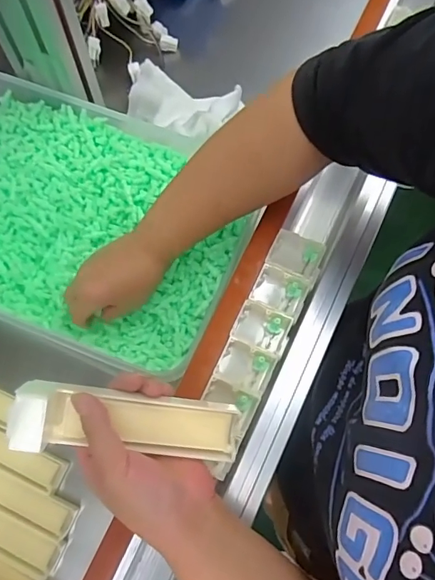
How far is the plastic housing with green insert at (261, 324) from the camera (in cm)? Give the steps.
Opposite edges: (237, 318), (287, 341)
Real size: about 4.7 cm
Size in the image = sqrt((287 - 237)^2 + (341 - 318)^2) = 55 px
Focal length: about 450 px
Depth = focal length * real size / size in the image = 450 * 4.7 / 55 = 38.5 cm
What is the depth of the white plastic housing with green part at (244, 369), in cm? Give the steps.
Opposite edges: (219, 359), (269, 380)
Real size: about 4.4 cm
Size in the image = sqrt((269 - 219)^2 + (380 - 359)^2) = 54 px
Depth = focal length * real size / size in the image = 450 * 4.4 / 54 = 36.7 cm
